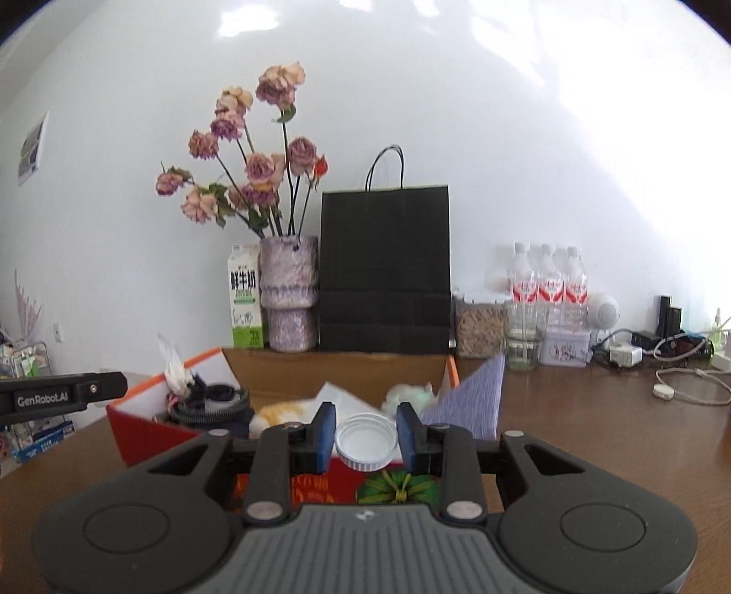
lens-to-black pouch @ (212, 404) distance: 31.8 cm
nearer of the brown table @ (594, 438) and the spot at pixel (387, 68): The brown table @ (594, 438)
farther target (the grain jar @ (479, 329), the spot at pixel (617, 448)): The grain jar @ (479, 329)
true distance the black pouch @ (212, 404) to the brown table @ (594, 438): 42.2 cm
closer to camera (the spot at pixel (264, 114) vs the spot at pixel (281, 381)): The spot at pixel (281, 381)
